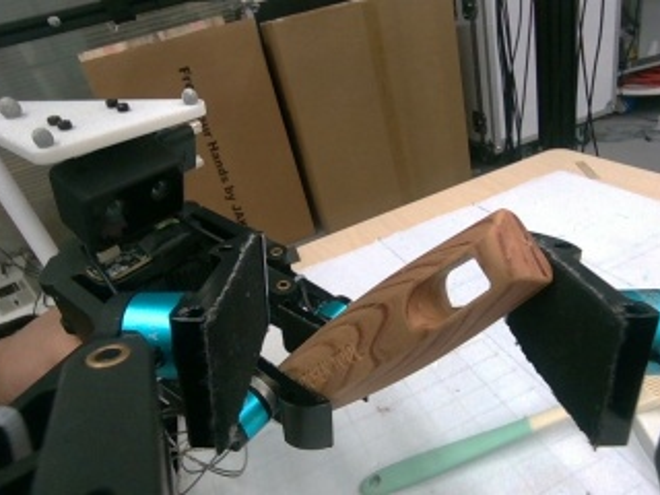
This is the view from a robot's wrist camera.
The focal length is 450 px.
- depth reading for the spot at pixel x=326, y=85: 174.0cm
- depth reading for the spot at pixel x=372, y=405: 32.1cm
- depth reading for the spot at pixel x=93, y=143: 15.2cm
- depth reading for the spot at pixel x=502, y=364: 32.1cm
- depth reading for the spot at pixel x=603, y=473: 23.8cm
- depth reading for the spot at pixel x=440, y=430: 28.8cm
- distance from the spot at pixel x=603, y=473 to the spot at pixel x=440, y=430: 9.2cm
- distance from camera to the spot at pixel x=199, y=423: 7.4cm
